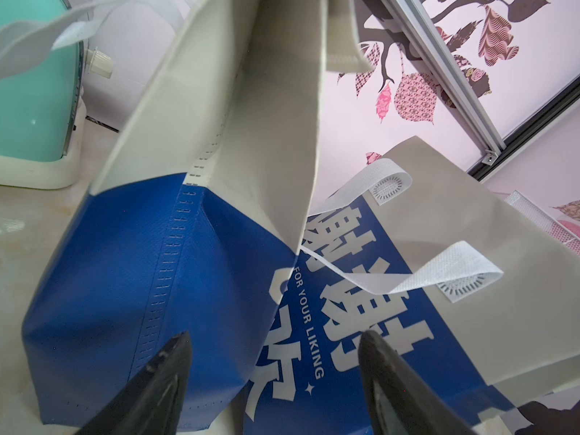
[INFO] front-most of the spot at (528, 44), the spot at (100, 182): The spot at (100, 182).
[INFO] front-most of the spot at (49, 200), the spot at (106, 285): The spot at (106, 285).
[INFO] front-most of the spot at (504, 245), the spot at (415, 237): The spot at (504, 245).
